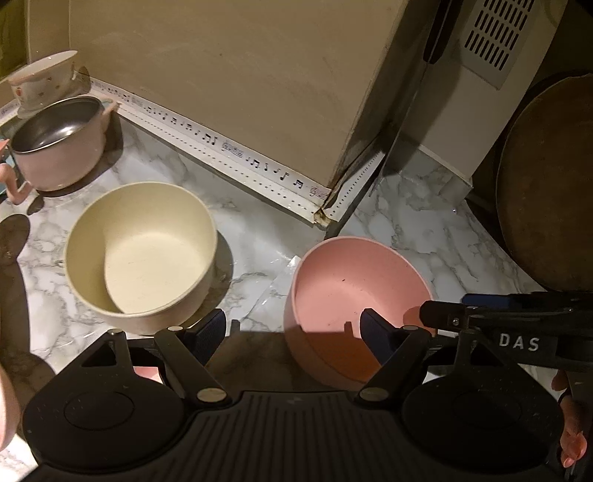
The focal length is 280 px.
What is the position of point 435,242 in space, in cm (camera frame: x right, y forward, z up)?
(18.4, 32.7, 0.6)

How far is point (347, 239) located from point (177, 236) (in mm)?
147

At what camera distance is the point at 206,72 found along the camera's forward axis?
190mm

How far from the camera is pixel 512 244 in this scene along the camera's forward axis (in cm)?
34.7

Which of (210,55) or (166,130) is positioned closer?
(210,55)

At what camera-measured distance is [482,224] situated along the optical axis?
0.394m

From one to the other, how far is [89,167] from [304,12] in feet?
0.872

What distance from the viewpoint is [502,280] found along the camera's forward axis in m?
0.322

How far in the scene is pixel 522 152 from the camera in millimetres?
259

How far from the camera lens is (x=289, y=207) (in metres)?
0.217

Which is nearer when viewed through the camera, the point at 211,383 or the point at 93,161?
the point at 211,383

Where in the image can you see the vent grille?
[497,33]

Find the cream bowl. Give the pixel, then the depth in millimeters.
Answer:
(148, 255), 221 millimeters

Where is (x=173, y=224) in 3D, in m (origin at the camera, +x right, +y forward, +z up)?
(-0.104, 0.225, 0.019)

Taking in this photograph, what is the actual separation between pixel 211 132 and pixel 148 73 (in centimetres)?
10.8

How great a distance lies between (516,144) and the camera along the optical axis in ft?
0.851

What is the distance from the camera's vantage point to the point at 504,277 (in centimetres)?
32.9

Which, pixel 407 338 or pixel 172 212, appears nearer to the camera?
pixel 407 338

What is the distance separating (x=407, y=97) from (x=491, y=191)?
254 millimetres
